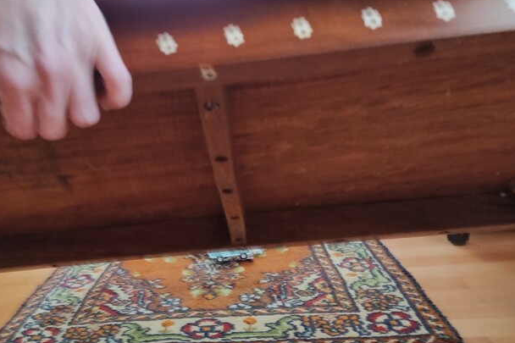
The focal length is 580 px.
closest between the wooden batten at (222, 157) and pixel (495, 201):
wooden batten at (222, 157)
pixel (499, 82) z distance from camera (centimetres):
124.2
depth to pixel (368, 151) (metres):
1.404
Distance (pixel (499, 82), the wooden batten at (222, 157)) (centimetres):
61.4
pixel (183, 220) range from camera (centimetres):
164.6
